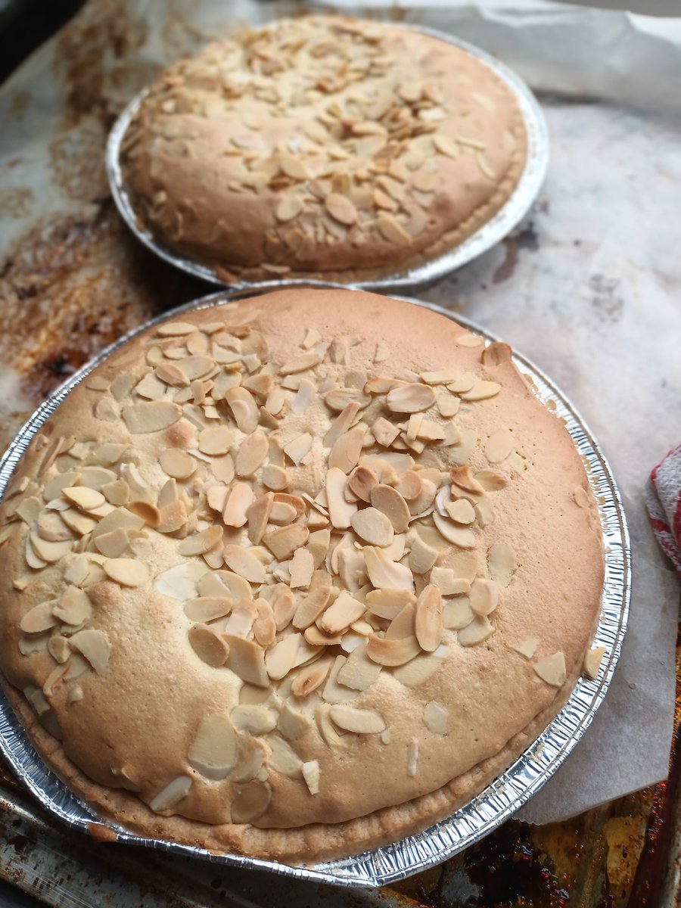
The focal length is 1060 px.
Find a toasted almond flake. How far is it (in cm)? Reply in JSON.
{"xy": [214, 747], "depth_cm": 32.2}
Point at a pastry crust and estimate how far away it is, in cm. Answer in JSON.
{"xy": [322, 150], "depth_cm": 46.1}
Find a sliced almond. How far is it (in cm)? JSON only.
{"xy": [428, 618], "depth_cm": 32.8}
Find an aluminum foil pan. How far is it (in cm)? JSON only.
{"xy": [390, 280], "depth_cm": 44.9}
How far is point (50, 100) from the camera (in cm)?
56.0
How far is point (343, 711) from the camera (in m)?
0.321
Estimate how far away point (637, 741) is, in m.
0.359
